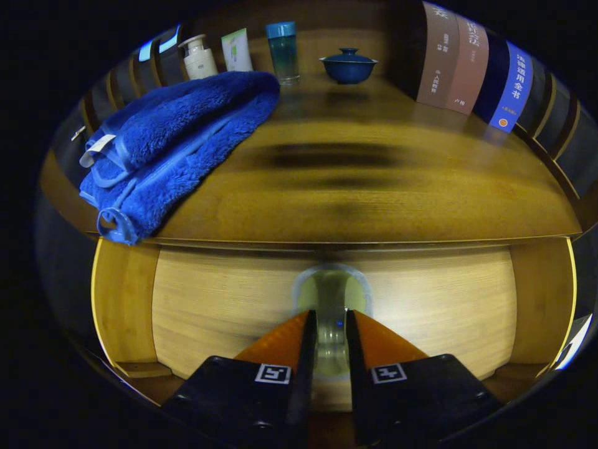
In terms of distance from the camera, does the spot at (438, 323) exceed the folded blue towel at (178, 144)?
nope
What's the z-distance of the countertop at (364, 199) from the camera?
3.7 inches
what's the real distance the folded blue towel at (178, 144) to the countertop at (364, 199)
4.8 inches
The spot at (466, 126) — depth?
4.8 inches
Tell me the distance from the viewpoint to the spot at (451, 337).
3.0 inches
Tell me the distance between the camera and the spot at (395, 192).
3.7 inches
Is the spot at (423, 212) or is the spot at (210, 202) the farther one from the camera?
the spot at (210, 202)
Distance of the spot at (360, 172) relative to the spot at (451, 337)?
5.0 inches
